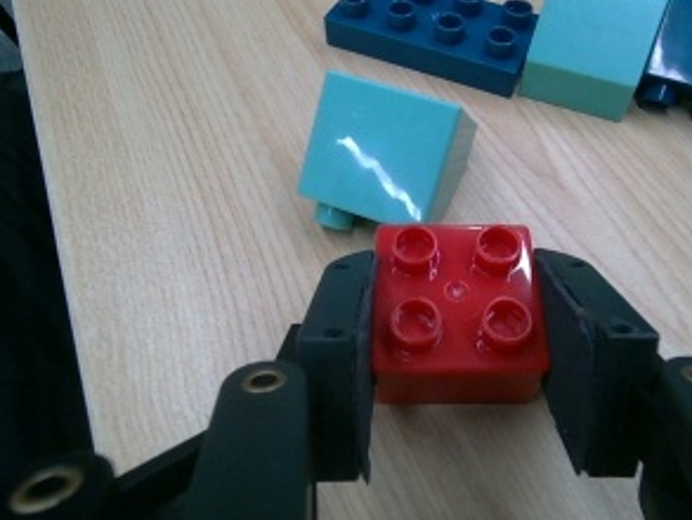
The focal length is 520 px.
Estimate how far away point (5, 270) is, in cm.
19.0
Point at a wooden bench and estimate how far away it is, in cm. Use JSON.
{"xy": [185, 195], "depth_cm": 13.4}
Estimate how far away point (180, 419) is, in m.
0.103
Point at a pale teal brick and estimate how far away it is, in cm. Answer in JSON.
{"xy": [386, 154], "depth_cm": 11.2}
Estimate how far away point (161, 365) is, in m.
0.109
